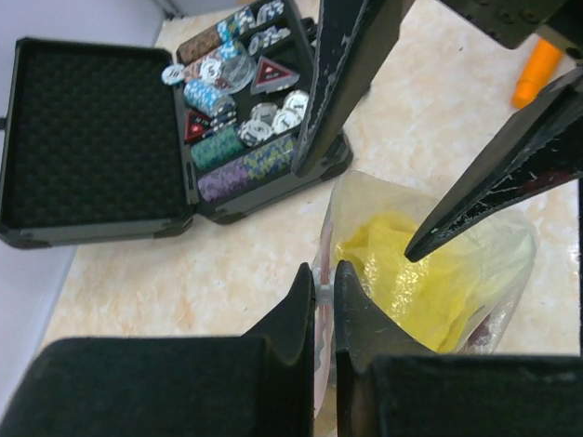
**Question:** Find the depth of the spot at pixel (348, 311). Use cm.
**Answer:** 9.6 cm

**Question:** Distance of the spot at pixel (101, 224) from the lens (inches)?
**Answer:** 19.3 in

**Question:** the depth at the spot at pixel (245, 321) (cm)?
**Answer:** 50.1 cm

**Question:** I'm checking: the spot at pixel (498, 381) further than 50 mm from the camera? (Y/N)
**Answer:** N

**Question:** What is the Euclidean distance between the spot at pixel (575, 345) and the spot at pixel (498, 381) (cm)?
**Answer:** 40.9 cm

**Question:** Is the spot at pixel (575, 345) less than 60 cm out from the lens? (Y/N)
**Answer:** Y

